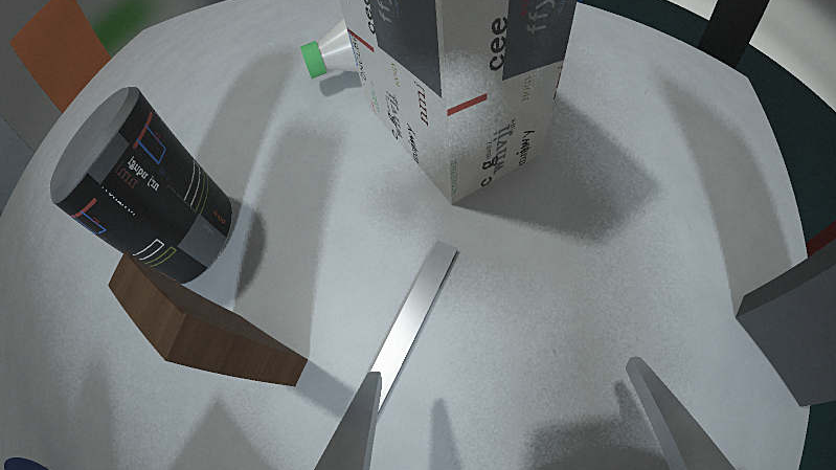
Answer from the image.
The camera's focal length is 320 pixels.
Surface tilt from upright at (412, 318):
90°
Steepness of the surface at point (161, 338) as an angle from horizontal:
0°
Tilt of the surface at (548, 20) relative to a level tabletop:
90°
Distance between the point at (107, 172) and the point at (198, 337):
0.095 m
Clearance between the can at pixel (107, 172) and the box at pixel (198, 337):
0.042 m
